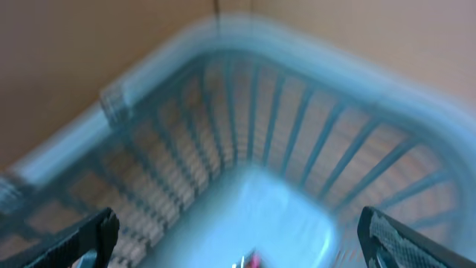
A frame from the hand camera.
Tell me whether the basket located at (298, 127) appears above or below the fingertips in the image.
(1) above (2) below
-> 1
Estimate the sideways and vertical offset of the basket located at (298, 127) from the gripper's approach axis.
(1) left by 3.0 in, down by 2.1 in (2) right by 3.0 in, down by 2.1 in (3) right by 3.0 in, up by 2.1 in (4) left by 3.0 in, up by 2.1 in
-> 2
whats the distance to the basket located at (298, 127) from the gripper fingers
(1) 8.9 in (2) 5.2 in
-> 1
